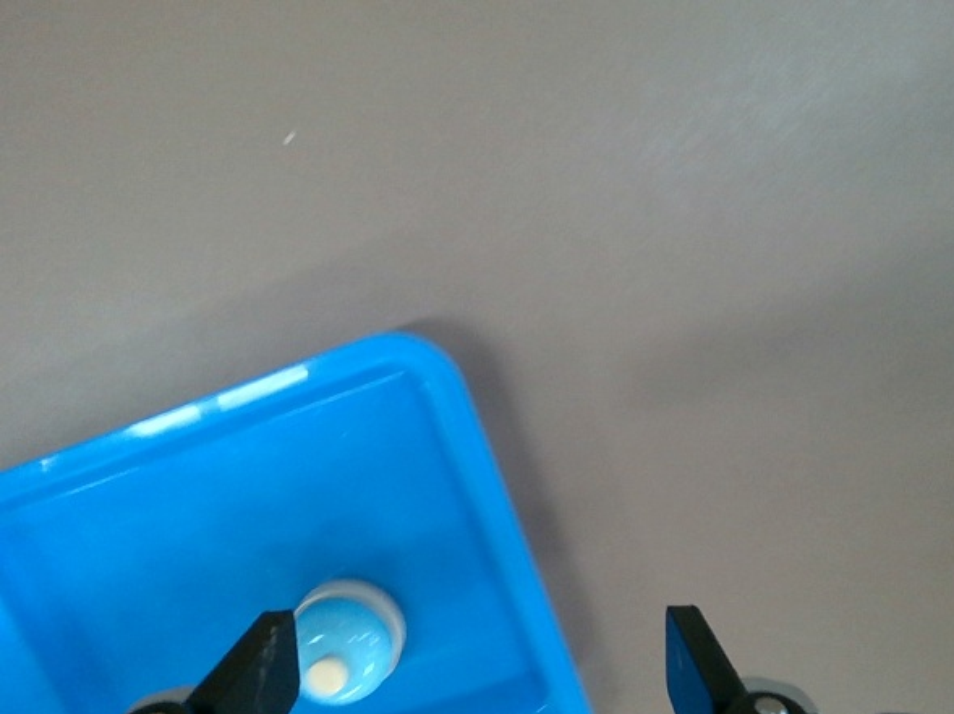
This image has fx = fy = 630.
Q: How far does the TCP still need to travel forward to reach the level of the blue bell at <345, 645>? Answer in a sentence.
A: The along-axis distance from the fingertips to the blue bell at <345, 645> works out to 0.151 m.
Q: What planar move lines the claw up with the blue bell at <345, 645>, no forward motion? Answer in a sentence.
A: Depth aside, aligning with the blue bell at <345, 645> needs a move of 0.079 m left and 0.090 m down.
